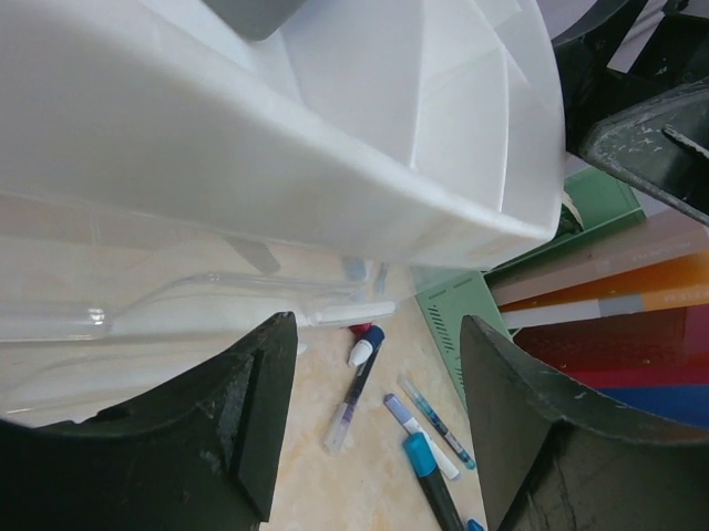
the depth at the spot at (x=352, y=389)? Round it. Don't use digits.
forty-two centimetres

What depth would a depth sensor at the camera report for the spot at (x=324, y=170)? Round it. Don't use digits.
nine centimetres

dist the spot at (x=75, y=157) to the spot at (x=352, y=389)? Round it. Don't use digits.
thirty-seven centimetres

If I'm looking through this camera, how far away is the spot at (x=585, y=392)? Round it. Don't use digits.
eight centimetres

What's the camera depth reading for the spot at (x=481, y=311)? Round it. Don't use digits.
fifty-six centimetres

How far is the spot at (x=75, y=157) from me, looking through this camera? Round it. Don't use digits.
seven centimetres

What's the range from the camera to the spot at (x=627, y=368)? Round it. Don't use digits.
fifty-two centimetres

